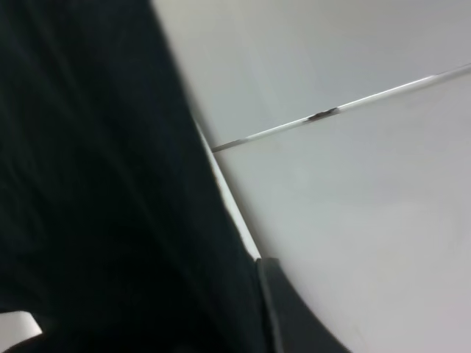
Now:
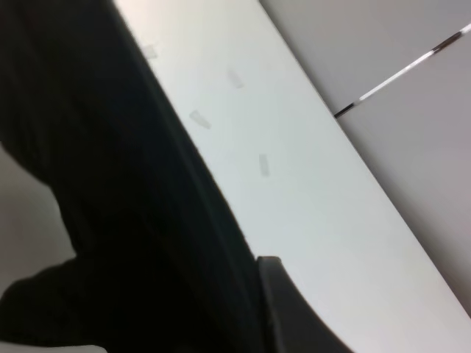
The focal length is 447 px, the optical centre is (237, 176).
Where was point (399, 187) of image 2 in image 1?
[265, 234]
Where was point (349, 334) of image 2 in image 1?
out of view
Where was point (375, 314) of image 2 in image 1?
out of view
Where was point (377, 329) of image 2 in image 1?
out of view
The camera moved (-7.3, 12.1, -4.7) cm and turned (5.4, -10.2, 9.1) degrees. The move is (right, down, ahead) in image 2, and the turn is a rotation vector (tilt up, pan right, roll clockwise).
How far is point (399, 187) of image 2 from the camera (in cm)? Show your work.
Match in image 1: (265, 234)
Lens distortion: small
With the camera's turn undone = (265, 234) rotated by (-5.4, 10.2, -9.1) degrees = (360, 268)
Shift in y = 268 - 187 = 81 px
Pixels from centre = 268 - 176 = 92 px
Depth = (focal length * move down - pixels from centre * move ahead) / shift = (447 * 12.1 - 92 * (-4.7)) / 81 = (5408.7 - (-432.4)) / 81 = 5841.1 / 81 = 72.1 cm
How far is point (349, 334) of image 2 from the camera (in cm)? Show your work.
Match in image 1: out of view, so can't triangulate
Estimated depth: about 60.4 cm
